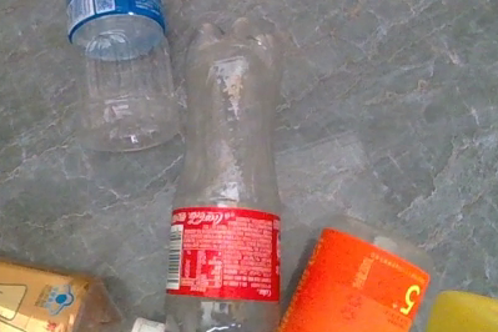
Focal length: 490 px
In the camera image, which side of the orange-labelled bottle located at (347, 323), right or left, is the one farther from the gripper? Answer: right
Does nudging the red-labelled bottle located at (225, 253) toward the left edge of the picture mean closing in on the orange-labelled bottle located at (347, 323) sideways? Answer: no
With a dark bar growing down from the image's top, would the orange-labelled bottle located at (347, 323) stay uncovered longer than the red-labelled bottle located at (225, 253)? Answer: yes
